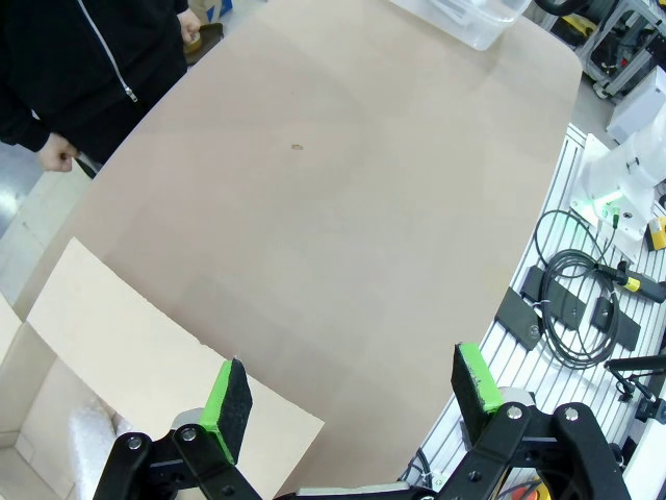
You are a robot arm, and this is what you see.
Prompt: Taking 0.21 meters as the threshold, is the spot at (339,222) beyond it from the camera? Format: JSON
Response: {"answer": true}

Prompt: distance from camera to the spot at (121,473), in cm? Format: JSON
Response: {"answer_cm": 7.6}

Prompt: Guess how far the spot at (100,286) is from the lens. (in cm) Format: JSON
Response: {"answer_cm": 34.8}

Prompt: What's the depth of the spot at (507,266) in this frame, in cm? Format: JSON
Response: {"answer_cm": 49.5}

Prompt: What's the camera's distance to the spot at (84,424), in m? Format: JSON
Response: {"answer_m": 0.359}

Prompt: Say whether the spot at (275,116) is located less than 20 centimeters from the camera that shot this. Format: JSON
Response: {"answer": false}

